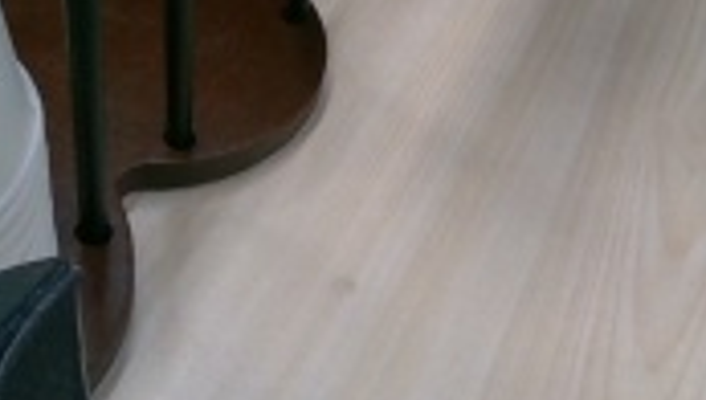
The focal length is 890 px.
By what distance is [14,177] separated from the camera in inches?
6.28

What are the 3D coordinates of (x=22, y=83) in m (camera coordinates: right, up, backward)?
(-0.061, 0.021, -0.164)

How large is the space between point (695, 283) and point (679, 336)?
21 mm

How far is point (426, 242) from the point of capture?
24.2 centimetres

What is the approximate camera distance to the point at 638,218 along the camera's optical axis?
0.863 feet

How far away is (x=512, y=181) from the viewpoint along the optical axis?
263 millimetres

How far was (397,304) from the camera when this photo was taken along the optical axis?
0.745ft

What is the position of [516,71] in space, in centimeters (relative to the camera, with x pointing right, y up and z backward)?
(5.4, 4.2, -29.7)

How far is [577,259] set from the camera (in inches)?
9.78

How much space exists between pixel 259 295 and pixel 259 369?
0.83 inches

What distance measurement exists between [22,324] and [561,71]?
0.249m

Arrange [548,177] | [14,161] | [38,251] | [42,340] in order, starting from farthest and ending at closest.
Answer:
[548,177]
[38,251]
[14,161]
[42,340]

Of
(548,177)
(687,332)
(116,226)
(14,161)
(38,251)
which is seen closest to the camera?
(14,161)

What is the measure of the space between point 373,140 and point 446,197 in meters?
0.029

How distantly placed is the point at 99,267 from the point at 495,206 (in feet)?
0.371

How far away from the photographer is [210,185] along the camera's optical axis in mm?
241

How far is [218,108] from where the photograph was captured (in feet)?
0.807

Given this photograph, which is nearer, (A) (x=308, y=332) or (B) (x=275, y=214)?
(A) (x=308, y=332)

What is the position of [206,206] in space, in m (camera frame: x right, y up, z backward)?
(-0.039, -0.002, -0.237)

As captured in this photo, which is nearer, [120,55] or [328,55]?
[120,55]

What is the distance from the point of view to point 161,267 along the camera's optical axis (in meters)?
0.221

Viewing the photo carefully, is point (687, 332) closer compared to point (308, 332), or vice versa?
point (308, 332)

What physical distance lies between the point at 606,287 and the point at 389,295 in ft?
0.202
